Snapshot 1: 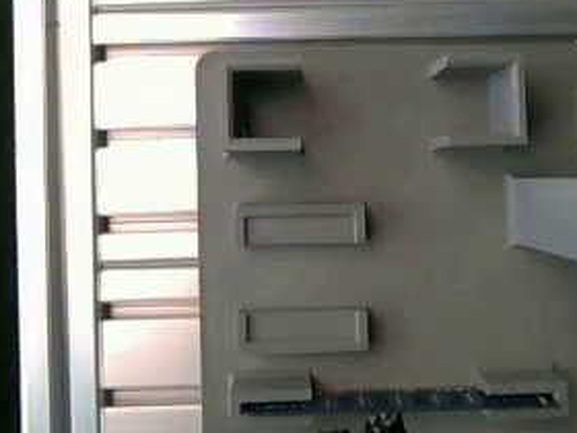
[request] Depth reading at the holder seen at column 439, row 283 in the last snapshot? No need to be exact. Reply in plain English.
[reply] 377 millimetres.
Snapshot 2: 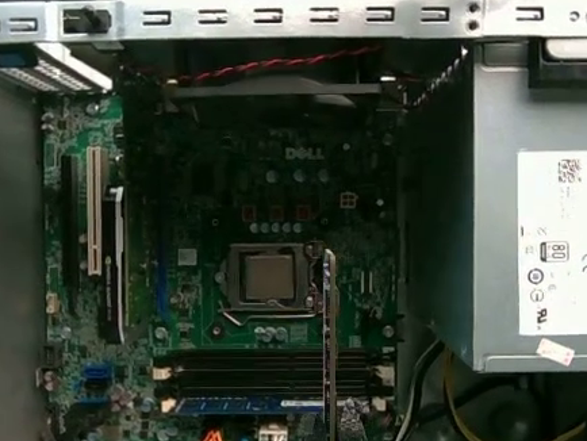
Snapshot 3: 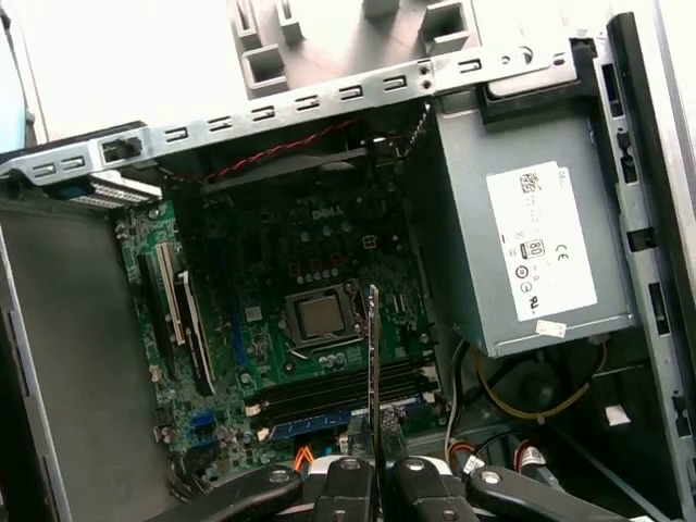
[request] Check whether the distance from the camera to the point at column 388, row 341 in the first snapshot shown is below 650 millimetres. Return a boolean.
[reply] True
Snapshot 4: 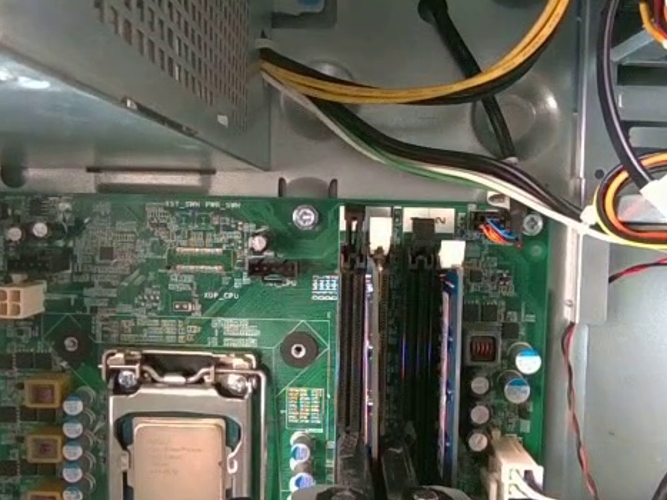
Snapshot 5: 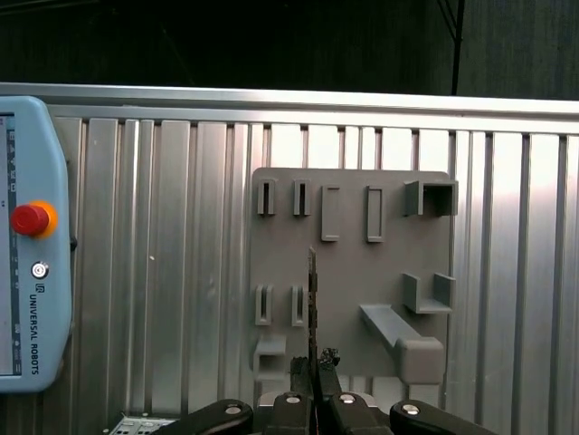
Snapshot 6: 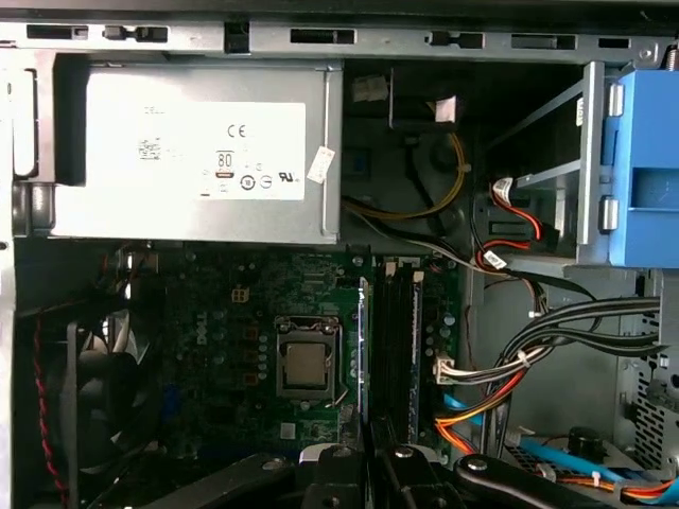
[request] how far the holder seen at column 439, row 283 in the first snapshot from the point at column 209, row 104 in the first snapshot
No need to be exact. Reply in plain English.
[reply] About 134 millimetres apart.
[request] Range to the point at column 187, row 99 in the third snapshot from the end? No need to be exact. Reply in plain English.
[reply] That's 95 millimetres.
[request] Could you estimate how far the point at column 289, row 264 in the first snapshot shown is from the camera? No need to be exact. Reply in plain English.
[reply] 375 millimetres or so.
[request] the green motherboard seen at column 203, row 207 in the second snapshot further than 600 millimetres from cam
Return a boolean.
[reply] False
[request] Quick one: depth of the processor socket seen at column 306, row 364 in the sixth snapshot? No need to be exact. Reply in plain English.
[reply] Around 327 millimetres.
